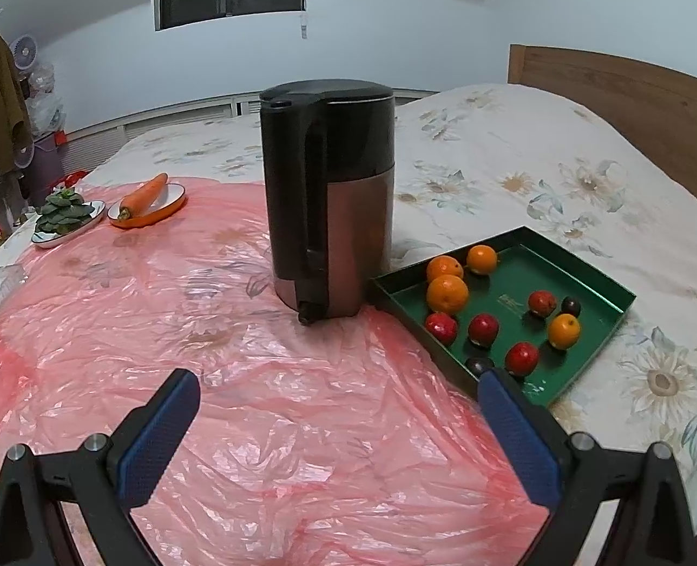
<question>Point x=372, y=111 farther than point x=343, y=527 by? Tell me briefly.</question>
<answer>Estimated 8.9 centimeters.</answer>
<question>What's the distance to the green tray at x=603, y=284 from the camera position? Tell me briefly.</question>
<answer>About 36.8 centimeters from the camera.</answer>
<question>how far point x=519, y=501 from the green tray at x=603, y=284
Tell me briefly.</question>
<answer>They're about 35.2 centimeters apart.</answer>
<question>Compared with point x=334, y=393, is point x=414, y=181 closer to the camera?</question>
<answer>No</answer>
